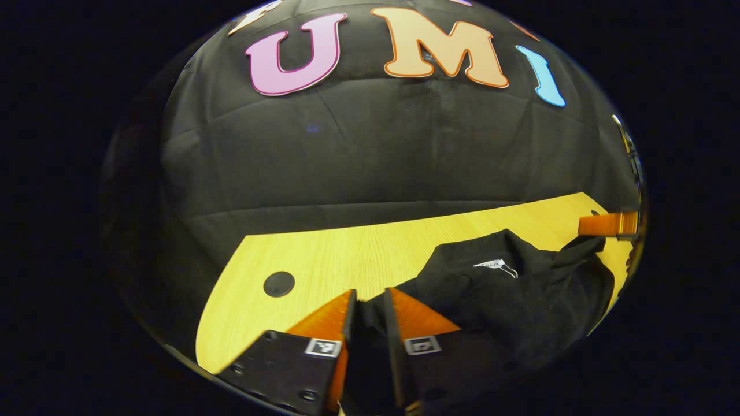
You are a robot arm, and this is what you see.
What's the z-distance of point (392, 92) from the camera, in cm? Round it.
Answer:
31 centimetres.
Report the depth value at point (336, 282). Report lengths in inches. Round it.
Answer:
8 inches.
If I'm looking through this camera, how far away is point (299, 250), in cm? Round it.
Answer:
27 centimetres.
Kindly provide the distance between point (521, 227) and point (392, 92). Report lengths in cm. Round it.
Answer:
42 centimetres.
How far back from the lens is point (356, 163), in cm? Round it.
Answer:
40 centimetres.
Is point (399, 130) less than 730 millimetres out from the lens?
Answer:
Yes.
